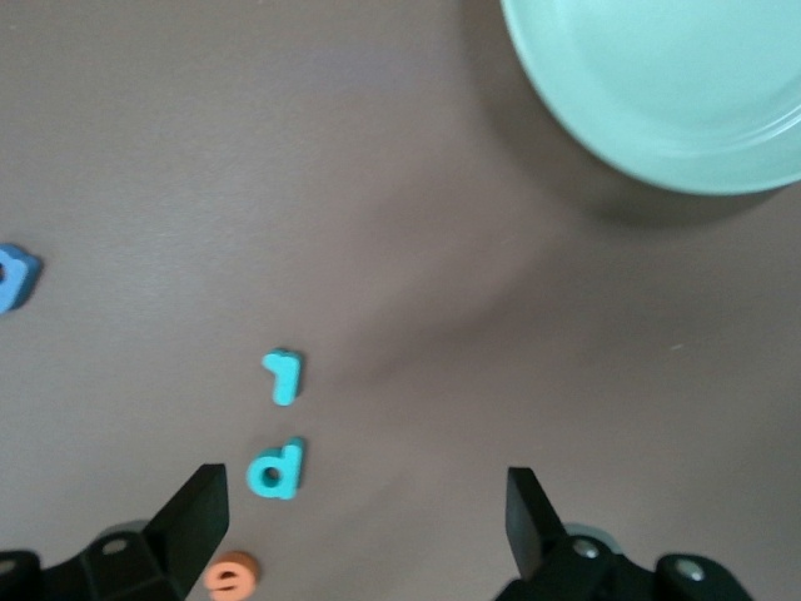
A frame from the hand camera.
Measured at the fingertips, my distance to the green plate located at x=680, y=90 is 21 centimeters.
